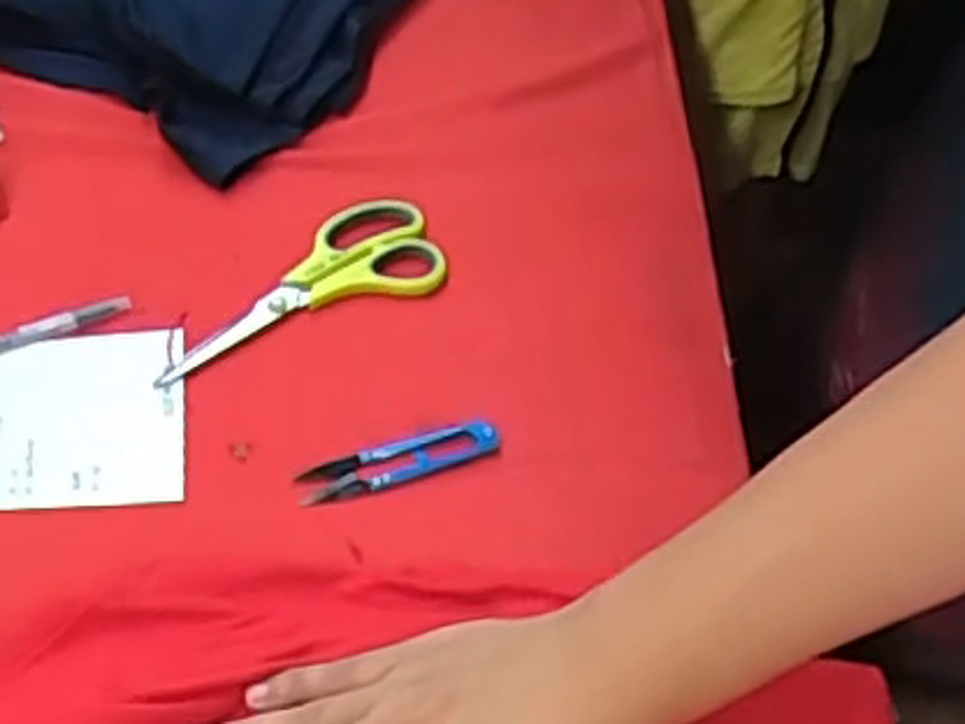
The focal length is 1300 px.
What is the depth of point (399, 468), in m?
0.64
